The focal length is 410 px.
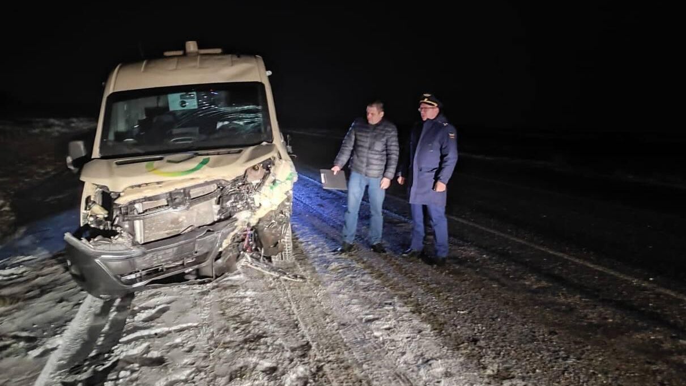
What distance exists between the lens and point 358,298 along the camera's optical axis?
426 cm

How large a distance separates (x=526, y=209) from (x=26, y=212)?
32.7 feet

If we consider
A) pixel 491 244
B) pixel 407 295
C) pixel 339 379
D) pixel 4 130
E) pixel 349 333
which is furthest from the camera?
pixel 4 130

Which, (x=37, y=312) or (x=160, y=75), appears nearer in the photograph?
(x=37, y=312)

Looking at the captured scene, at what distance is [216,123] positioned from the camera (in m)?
4.92

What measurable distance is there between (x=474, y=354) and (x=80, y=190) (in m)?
10.6

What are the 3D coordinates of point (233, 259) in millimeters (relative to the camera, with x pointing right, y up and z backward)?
(-1140, -694, -4299)

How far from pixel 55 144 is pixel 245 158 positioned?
13.7m

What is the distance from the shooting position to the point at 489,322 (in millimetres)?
3813

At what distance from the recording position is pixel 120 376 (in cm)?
317

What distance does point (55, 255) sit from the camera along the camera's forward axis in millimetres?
5821

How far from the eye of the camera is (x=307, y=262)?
205 inches

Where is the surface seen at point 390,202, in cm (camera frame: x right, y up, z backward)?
(98, -19, -857)

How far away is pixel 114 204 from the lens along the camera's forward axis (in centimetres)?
386

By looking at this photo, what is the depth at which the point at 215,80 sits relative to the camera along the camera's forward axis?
5036 millimetres

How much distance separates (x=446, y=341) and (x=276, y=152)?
2.52 m

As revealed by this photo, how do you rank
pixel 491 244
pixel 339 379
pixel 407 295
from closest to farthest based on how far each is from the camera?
1. pixel 339 379
2. pixel 407 295
3. pixel 491 244

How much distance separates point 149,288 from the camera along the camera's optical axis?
13.0ft

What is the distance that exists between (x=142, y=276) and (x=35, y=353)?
1002 millimetres

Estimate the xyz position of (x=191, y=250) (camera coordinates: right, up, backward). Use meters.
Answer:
(-1.44, -0.55, -3.96)

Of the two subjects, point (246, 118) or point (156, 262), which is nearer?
point (156, 262)

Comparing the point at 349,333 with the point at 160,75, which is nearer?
the point at 349,333

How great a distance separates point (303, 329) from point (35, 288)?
3371mm
